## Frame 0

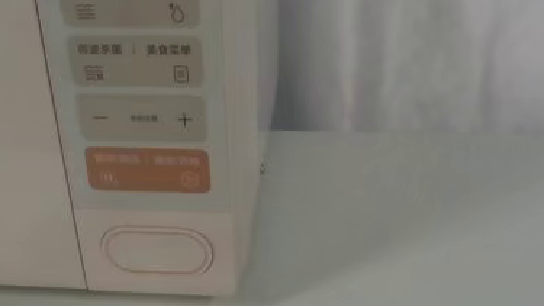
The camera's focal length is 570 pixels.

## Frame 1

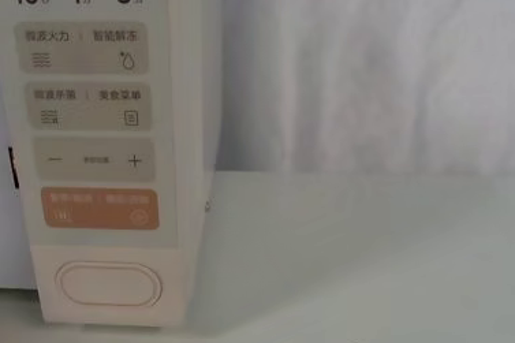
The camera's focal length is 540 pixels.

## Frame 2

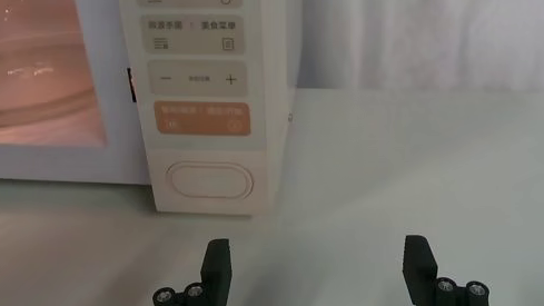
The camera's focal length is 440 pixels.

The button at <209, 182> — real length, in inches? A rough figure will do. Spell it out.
Two inches
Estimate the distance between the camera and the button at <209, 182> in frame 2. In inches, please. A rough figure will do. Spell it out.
Eleven inches
